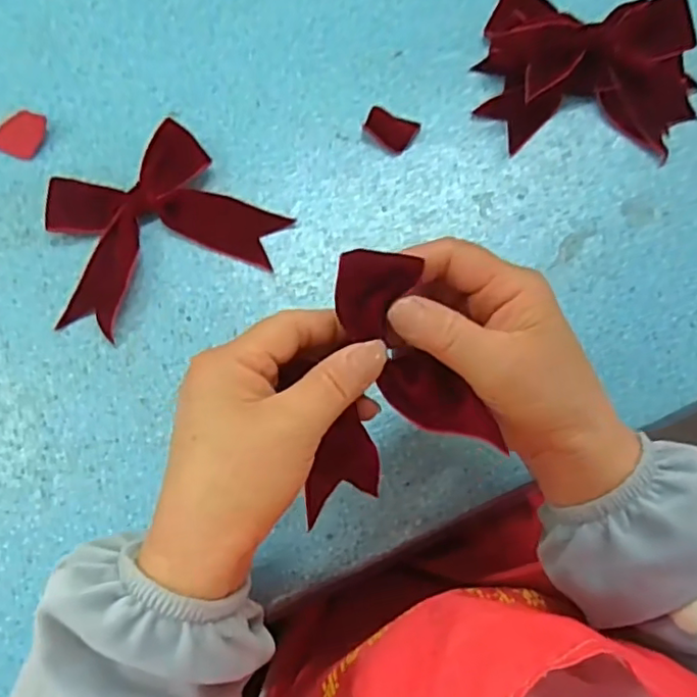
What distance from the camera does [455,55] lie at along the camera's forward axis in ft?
1.482

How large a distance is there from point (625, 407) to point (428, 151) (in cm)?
21.0

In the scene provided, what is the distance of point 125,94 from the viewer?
45.1 cm

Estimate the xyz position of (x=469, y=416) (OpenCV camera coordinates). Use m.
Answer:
(0.054, 0.031, 0.281)

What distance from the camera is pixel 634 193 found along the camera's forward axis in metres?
0.421

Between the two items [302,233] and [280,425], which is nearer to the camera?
[280,425]

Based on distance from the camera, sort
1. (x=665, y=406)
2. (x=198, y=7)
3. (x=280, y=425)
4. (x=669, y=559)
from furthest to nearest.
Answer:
(x=198, y=7) > (x=665, y=406) > (x=669, y=559) > (x=280, y=425)

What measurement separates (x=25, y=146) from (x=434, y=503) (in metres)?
0.357

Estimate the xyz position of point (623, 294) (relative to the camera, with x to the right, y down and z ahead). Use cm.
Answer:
(17.4, -3.4, 40.3)

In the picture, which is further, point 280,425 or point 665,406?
point 665,406

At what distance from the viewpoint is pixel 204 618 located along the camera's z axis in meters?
0.247

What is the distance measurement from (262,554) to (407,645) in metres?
0.106

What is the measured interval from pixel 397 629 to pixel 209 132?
0.338 metres

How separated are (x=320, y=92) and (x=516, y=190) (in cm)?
15.0

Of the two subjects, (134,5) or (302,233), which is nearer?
(302,233)

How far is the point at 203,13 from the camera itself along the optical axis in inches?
18.47

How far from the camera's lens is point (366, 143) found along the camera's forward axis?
0.436 meters

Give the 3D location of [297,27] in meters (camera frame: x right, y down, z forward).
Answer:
(-0.036, -0.227, 0.464)

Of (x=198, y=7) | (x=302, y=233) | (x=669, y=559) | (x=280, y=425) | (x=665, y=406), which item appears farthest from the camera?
(x=198, y=7)

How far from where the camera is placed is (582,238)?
413 mm

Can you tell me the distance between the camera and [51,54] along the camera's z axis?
462 millimetres

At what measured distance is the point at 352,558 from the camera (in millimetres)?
360

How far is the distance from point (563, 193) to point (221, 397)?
28.5cm
